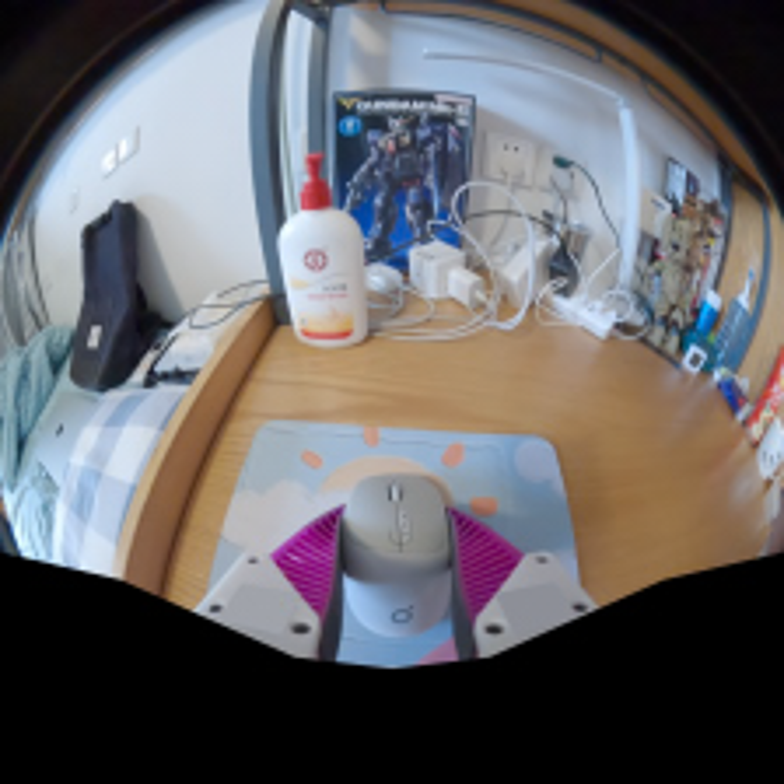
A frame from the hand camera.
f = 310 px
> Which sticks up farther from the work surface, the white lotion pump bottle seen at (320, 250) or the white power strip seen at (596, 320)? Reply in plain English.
The one that's taller is the white lotion pump bottle.
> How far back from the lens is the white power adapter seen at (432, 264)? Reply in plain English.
From where the picture was taken, the white power adapter seen at (432, 264) is about 37 centimetres away.
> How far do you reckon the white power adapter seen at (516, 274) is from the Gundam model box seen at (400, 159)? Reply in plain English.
The white power adapter seen at (516, 274) and the Gundam model box seen at (400, 159) sit about 22 centimetres from each other.
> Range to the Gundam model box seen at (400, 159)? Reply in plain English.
Looking through the camera, the Gundam model box seen at (400, 159) is about 32 centimetres away.
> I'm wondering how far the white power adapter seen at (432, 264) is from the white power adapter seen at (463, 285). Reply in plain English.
The actual distance between the white power adapter seen at (463, 285) and the white power adapter seen at (432, 264) is close to 5 centimetres.
